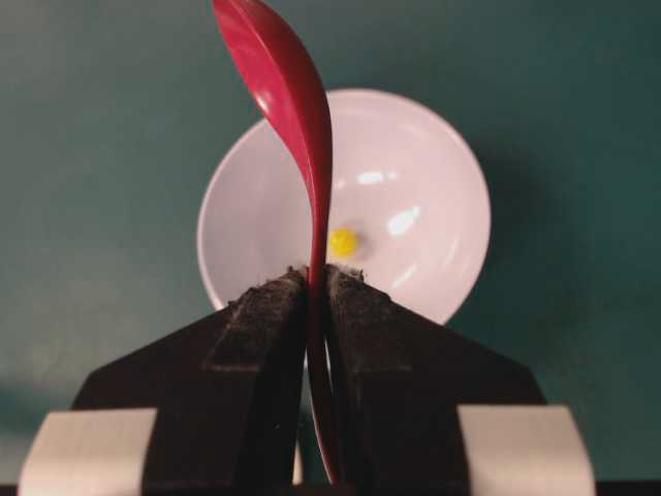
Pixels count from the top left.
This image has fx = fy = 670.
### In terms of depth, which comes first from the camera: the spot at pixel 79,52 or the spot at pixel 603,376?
the spot at pixel 603,376

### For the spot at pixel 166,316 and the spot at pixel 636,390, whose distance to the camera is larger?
the spot at pixel 166,316

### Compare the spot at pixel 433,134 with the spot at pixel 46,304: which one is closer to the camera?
the spot at pixel 433,134

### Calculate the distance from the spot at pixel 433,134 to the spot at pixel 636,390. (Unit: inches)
6.6 inches

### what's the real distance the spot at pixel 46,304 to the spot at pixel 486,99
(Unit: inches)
12.2 inches

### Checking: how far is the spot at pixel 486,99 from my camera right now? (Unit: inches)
16.3 inches

